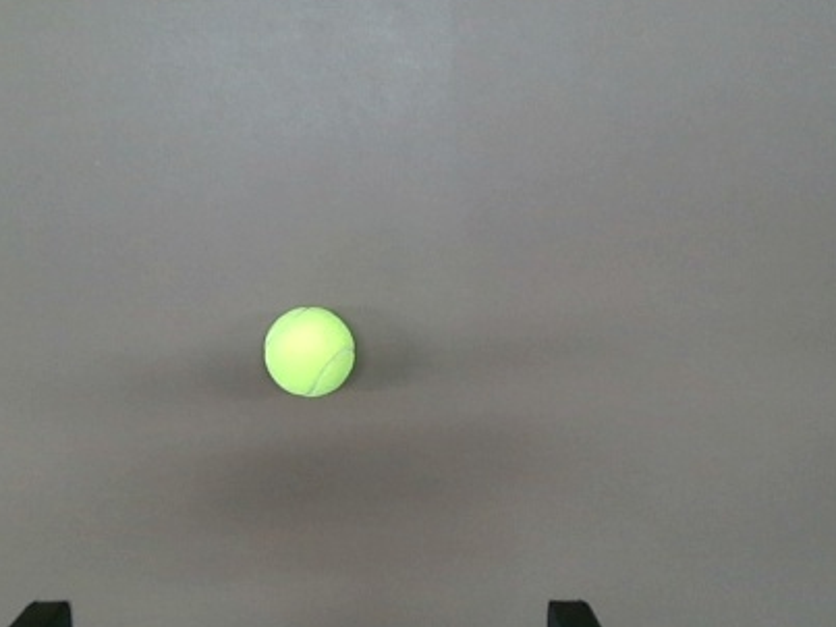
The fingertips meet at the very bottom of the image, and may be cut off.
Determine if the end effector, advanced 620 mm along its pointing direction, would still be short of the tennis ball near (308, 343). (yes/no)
no
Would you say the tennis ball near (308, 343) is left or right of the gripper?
left
